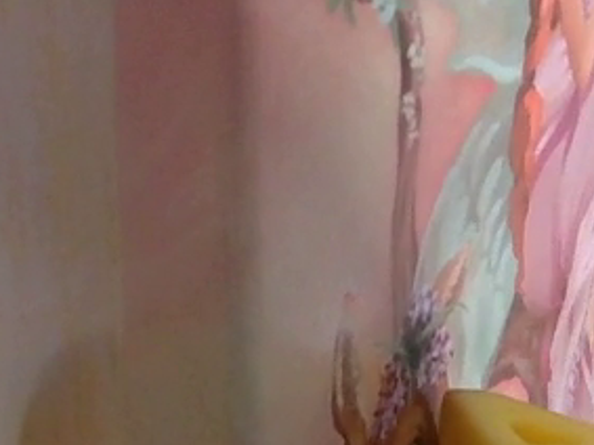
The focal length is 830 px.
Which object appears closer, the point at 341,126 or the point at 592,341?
the point at 341,126

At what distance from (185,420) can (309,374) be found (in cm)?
1.2

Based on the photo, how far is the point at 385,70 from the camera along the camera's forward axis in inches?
3.15

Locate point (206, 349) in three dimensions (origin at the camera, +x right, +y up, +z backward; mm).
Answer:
(-8, -11, -72)

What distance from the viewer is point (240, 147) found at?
68 mm

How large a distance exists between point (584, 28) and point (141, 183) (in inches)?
2.92

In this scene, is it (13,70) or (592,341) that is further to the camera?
(592,341)

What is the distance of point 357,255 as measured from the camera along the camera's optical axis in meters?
0.080

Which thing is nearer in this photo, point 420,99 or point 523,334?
point 420,99

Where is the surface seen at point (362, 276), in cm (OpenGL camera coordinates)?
(0.6, -0.5, -8.1)

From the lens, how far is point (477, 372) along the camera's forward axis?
0.104 meters

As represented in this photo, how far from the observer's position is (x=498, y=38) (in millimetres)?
97

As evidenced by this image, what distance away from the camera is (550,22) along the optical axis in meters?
0.109

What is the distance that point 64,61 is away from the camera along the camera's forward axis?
7.8cm

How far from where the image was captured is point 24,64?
0.082 meters

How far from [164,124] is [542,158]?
0.060m

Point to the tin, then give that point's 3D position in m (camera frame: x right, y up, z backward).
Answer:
[548,43], at (0.032, 0.023, -0.109)

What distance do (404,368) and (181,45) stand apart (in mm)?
42
